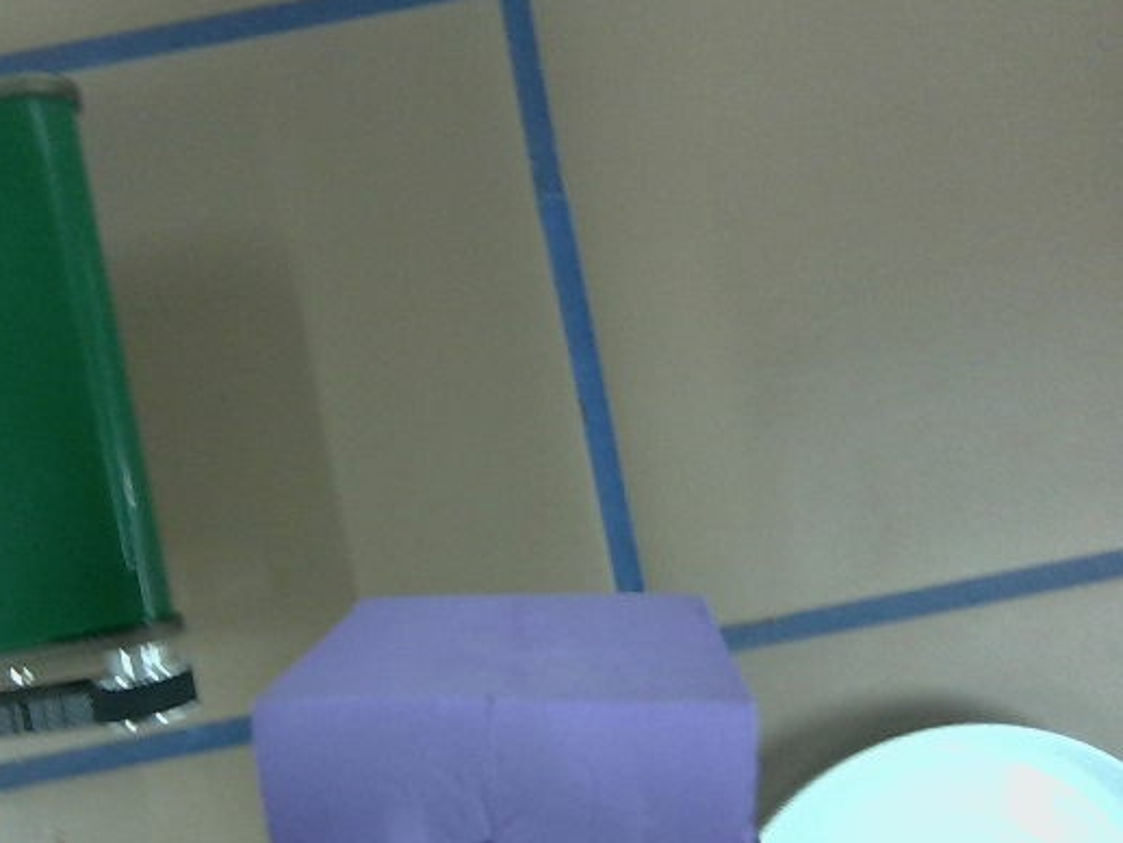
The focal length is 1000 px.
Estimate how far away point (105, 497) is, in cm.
27.6
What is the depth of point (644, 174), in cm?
34.7
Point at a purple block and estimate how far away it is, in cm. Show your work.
Pixel: (508, 783)
Endpoints: (267, 808), (753, 808)
Size in pixels = 753 - 267 = 486 px
True size ≈ 6.1 cm
Distance = focal length · true size / size in pixels = 1000 · 6.1 / 486 = 12.6 cm
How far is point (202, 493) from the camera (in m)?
0.348
